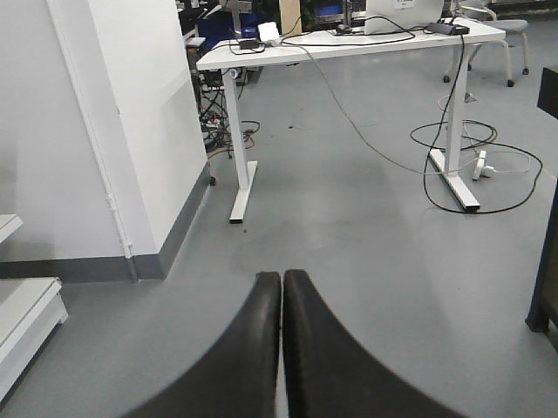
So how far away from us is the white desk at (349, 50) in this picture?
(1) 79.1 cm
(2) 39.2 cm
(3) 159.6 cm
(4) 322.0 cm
3
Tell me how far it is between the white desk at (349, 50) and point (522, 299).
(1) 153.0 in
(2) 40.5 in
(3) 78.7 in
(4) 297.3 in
2
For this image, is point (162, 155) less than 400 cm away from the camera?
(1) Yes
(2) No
1
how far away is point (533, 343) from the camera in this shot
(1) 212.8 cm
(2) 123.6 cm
2
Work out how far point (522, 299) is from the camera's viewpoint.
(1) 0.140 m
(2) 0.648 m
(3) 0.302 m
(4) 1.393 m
4
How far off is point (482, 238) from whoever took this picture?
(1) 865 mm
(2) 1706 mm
2
